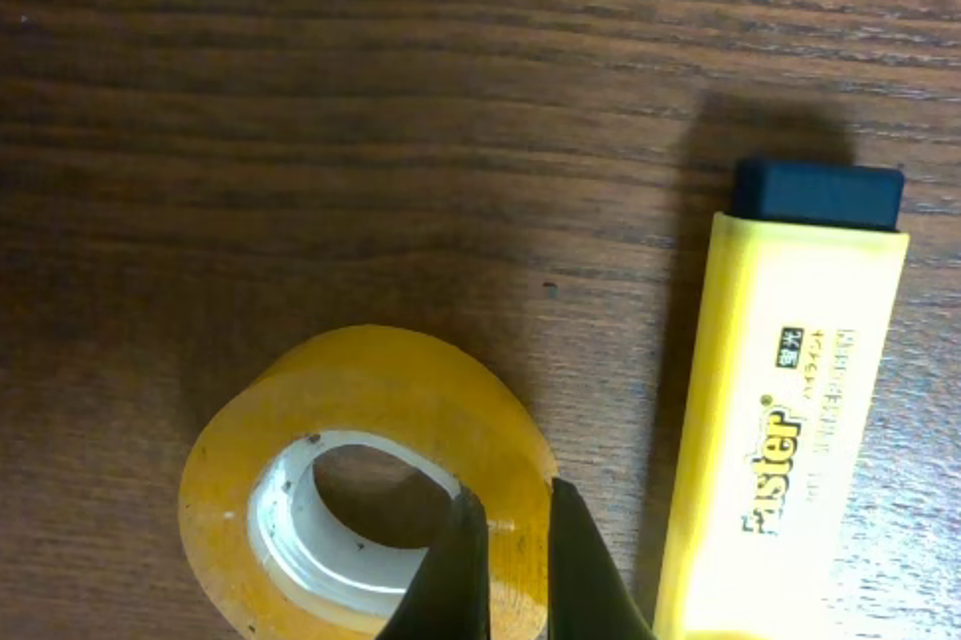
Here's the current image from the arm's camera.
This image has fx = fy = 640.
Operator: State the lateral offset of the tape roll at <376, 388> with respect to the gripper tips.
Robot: Estimate: 2.0 centimeters to the left.
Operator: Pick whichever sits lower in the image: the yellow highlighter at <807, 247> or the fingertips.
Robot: In the image, the fingertips appear lower than the yellow highlighter at <807, 247>.
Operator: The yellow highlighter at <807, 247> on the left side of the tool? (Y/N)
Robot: N.
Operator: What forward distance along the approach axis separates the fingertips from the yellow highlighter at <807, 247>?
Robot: About 0.9 centimeters along the axis.
